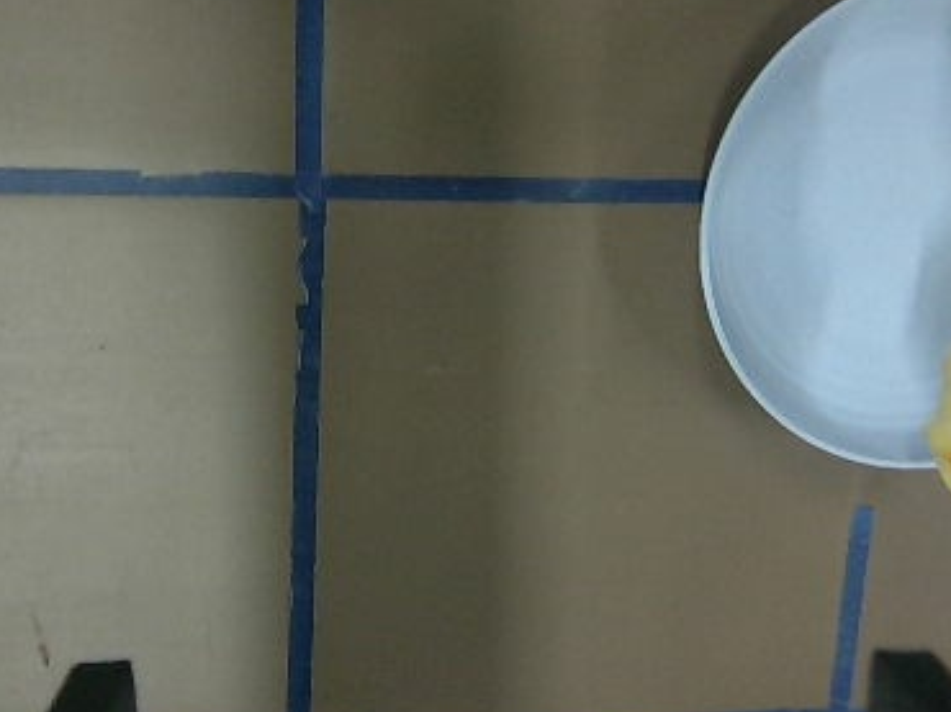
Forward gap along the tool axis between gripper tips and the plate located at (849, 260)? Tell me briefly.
The plate located at (849, 260): 0.329 m.
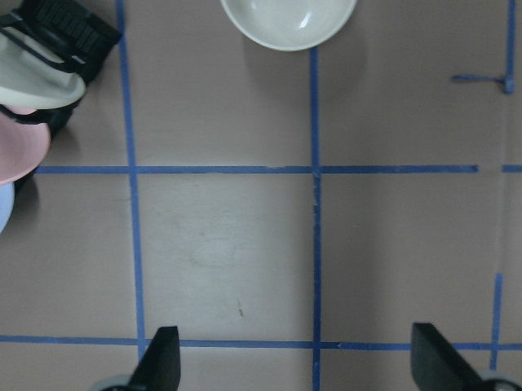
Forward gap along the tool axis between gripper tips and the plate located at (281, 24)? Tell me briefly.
The plate located at (281, 24): 0.322 m.
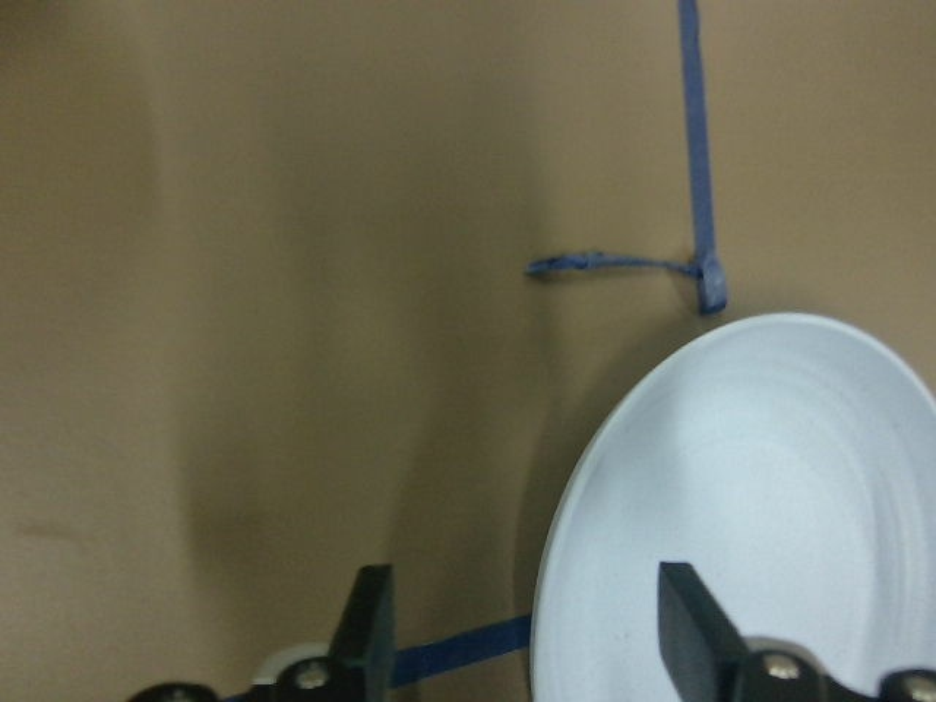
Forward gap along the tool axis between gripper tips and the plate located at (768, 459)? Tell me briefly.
The plate: 0.095 m.
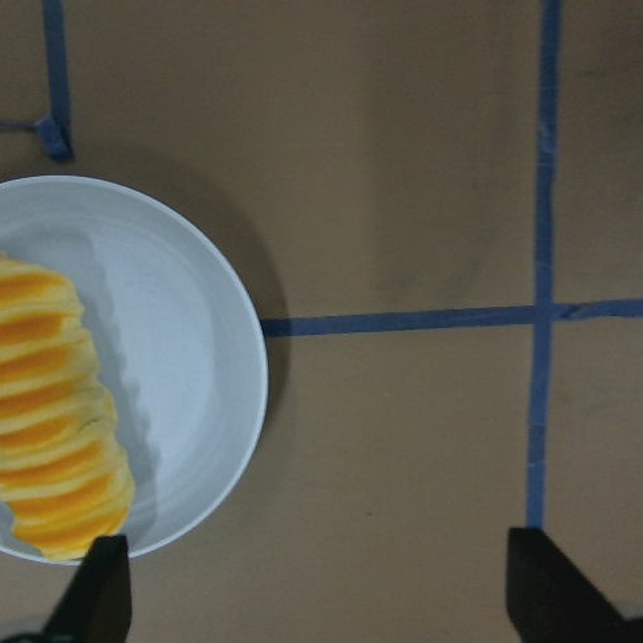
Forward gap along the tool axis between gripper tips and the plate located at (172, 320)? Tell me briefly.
The plate: 0.173 m.
